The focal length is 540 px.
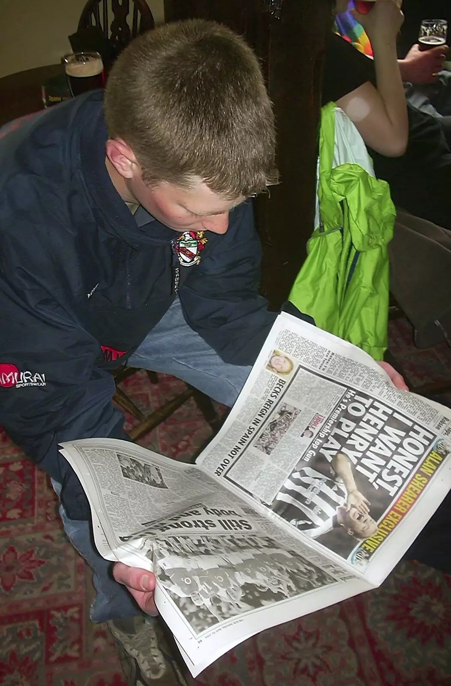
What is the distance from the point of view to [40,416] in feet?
2.12

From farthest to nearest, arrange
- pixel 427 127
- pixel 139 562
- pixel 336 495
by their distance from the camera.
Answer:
pixel 427 127, pixel 336 495, pixel 139 562

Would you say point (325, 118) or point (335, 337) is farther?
point (325, 118)

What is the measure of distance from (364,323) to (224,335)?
27 cm

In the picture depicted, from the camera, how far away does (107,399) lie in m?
0.66

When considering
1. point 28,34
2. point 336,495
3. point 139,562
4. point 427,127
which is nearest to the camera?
point 139,562

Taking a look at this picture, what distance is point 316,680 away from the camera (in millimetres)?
895

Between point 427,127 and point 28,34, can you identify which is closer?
point 427,127

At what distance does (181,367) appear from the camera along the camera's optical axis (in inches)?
35.5

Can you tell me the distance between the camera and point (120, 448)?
0.64 meters

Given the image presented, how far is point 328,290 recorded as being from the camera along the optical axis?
3.10 ft

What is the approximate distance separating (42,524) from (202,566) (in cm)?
68

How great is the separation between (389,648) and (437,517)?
13.7 inches

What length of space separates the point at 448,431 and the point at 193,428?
720 millimetres

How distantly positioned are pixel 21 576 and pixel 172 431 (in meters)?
0.43

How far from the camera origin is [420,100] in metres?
1.14

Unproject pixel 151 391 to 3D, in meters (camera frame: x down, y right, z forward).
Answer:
(0.12, -0.19, 1.37)

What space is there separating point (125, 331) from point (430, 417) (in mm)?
439

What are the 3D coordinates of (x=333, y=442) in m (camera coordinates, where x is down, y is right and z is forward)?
(0.13, 0.14, 0.70)

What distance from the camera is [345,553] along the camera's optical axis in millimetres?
636

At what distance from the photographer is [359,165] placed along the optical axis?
872 millimetres

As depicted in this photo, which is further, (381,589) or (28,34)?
(28,34)

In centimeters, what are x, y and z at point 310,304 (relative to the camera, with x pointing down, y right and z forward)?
(-7, 15, 95)
